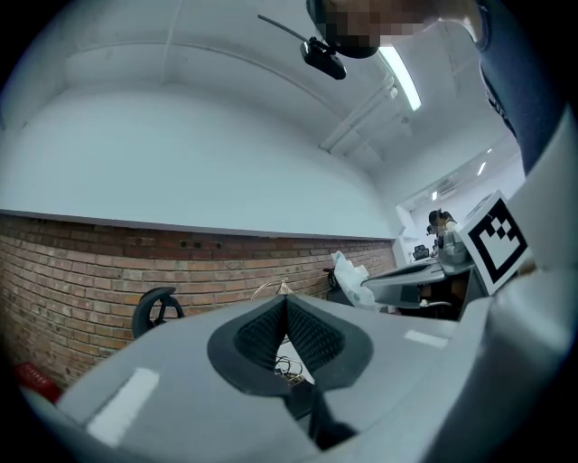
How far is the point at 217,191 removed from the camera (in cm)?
70.5

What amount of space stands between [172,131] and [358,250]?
6.900 ft

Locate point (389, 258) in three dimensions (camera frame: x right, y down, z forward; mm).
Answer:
(1896, 519, 2105)

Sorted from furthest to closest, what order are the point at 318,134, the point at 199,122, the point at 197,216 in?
the point at 318,134, the point at 199,122, the point at 197,216

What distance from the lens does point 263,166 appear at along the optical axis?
3.233ft

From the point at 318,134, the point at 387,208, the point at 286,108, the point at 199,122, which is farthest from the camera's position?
the point at 387,208

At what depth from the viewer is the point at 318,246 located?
1.163 metres

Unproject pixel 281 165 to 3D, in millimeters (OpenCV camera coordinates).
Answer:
(-36, -561, 1118)

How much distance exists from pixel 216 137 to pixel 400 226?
326.8cm

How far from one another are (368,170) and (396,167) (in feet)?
2.184

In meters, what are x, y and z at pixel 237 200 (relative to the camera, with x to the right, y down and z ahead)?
(-0.280, -0.171, 0.757)

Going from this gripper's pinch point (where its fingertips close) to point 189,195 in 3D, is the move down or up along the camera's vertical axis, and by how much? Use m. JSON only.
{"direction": "up", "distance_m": 0.228}

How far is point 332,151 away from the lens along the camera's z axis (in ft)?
6.258

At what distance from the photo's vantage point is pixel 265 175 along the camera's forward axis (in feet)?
3.147

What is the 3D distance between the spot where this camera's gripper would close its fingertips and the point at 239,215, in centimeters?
68.5

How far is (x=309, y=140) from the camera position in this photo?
5.525ft

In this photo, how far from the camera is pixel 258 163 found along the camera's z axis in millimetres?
971

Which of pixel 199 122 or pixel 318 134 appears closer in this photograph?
pixel 199 122

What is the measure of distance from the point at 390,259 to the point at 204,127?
123.94 inches

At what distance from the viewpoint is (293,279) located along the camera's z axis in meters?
0.911

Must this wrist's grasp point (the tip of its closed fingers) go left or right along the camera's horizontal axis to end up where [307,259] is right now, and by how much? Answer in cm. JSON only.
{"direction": "right", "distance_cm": 16.4}

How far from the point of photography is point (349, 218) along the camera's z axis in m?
1.420

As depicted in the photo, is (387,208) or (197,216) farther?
(387,208)

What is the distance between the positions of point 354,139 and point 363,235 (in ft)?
5.990

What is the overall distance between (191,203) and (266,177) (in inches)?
21.57

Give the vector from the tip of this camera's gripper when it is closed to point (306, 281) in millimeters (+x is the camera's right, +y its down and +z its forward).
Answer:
(148, 330, 852)

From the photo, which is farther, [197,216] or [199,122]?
[199,122]
